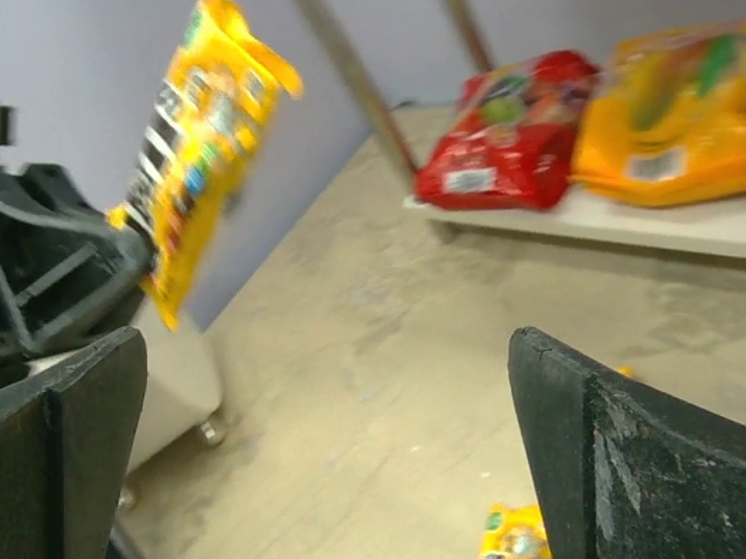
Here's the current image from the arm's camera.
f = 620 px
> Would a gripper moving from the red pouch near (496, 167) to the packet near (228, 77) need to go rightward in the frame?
No.
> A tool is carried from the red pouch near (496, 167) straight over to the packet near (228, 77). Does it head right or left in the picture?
Left.
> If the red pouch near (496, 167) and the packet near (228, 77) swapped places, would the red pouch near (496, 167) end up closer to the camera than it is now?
Yes.
